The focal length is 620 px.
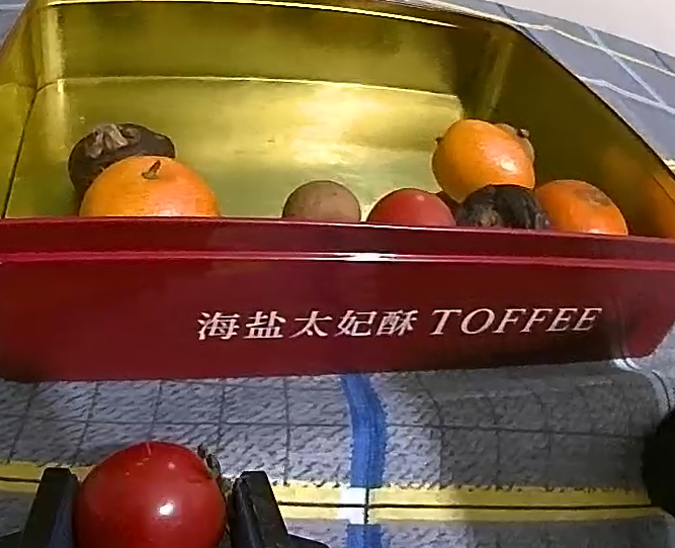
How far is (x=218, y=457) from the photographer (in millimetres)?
142

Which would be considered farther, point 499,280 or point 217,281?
point 499,280

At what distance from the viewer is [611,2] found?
2.223ft

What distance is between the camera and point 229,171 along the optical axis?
0.761 feet

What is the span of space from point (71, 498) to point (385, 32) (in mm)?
263

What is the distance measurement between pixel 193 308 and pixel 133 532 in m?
0.058

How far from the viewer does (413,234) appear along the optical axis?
0.142 metres

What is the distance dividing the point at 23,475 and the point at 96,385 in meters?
0.032

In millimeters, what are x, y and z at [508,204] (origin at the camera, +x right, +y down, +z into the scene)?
(58, -23, 202)

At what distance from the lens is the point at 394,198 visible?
0.627 ft

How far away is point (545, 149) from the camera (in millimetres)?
288

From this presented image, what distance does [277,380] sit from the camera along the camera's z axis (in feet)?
0.536

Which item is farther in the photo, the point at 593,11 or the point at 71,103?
the point at 593,11

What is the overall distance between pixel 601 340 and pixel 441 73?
17.6 cm

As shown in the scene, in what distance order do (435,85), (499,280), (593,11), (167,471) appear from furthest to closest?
1. (593,11)
2. (435,85)
3. (499,280)
4. (167,471)

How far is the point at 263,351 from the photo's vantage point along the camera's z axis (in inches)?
6.14

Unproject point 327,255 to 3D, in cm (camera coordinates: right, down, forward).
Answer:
(-0.2, -0.4, 13.9)

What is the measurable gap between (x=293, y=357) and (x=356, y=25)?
7.51 inches

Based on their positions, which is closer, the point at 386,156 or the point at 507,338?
the point at 507,338

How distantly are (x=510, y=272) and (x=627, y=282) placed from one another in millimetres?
47

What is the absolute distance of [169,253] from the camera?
0.422 ft

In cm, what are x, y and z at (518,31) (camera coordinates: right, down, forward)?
(9.8, -12.1, 29.3)

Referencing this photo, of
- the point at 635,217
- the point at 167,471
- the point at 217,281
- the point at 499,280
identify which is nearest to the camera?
the point at 167,471
